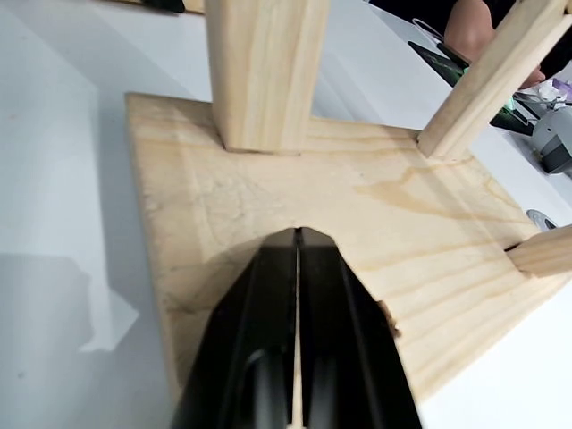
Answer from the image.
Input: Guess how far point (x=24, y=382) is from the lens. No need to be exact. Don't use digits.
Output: Seventy-three millimetres.
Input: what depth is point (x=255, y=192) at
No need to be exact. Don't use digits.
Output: One hundred nine millimetres.
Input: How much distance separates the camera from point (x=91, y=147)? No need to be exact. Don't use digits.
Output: One hundred fourteen millimetres.
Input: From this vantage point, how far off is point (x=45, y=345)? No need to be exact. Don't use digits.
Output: Seventy-nine millimetres.
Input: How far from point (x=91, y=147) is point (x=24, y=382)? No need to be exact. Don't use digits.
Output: Eighty-seven millimetres.
